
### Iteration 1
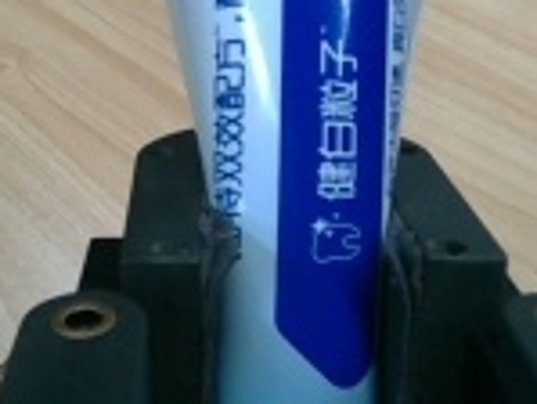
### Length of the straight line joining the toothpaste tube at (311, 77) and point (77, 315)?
about 3.2 cm

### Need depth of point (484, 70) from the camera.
about 32.1 cm

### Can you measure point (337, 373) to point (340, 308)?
about 0.7 cm


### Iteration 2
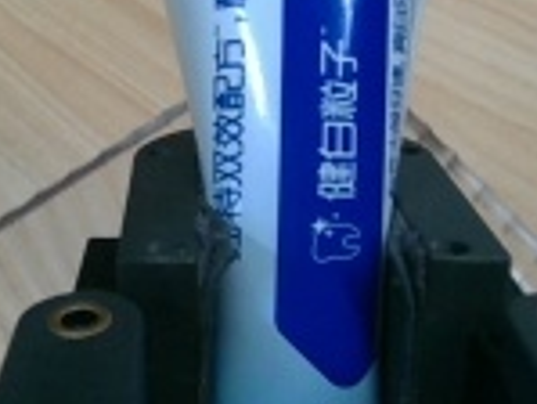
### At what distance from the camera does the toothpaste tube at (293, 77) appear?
about 7.7 cm

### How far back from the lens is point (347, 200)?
about 8.1 cm


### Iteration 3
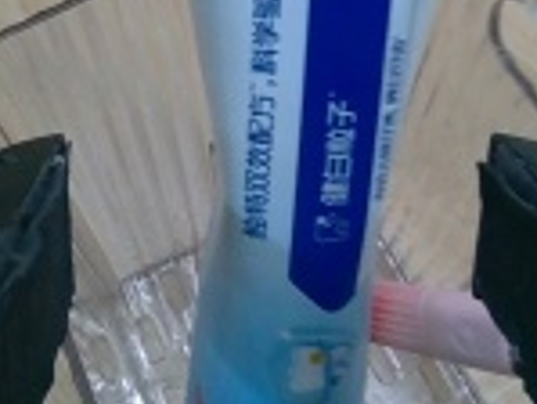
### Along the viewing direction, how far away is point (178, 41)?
about 14.4 cm

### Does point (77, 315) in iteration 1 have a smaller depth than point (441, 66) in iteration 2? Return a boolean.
true

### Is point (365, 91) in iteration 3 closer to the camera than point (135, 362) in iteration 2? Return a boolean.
false


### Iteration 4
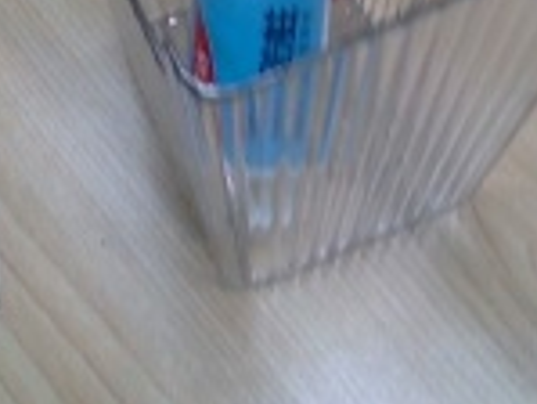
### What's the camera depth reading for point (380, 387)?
about 20.9 cm

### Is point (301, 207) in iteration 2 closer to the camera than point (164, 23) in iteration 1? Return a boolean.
true


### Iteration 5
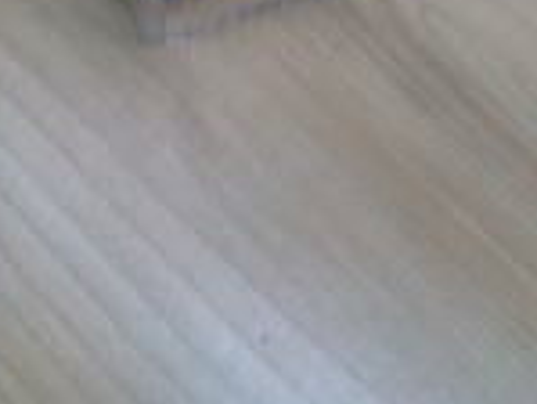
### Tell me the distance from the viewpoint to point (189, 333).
about 19.0 cm

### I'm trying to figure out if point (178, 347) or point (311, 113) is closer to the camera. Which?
point (178, 347)

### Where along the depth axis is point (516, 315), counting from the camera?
about 19.7 cm

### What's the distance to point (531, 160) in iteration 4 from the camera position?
about 23.8 cm

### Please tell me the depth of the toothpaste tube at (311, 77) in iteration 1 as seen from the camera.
about 7.7 cm

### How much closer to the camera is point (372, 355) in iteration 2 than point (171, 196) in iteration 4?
14.6 cm

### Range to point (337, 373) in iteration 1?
about 8.4 cm

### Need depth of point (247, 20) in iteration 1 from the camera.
about 7.6 cm

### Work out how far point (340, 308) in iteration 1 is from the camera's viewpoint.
about 8.3 cm

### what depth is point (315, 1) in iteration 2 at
about 7.6 cm

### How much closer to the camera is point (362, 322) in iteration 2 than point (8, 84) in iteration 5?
13.7 cm

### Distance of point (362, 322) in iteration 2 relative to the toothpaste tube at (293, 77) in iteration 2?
about 2.7 cm

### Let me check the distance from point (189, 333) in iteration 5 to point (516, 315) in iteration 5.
about 8.0 cm

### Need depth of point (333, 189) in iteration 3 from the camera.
about 11.2 cm

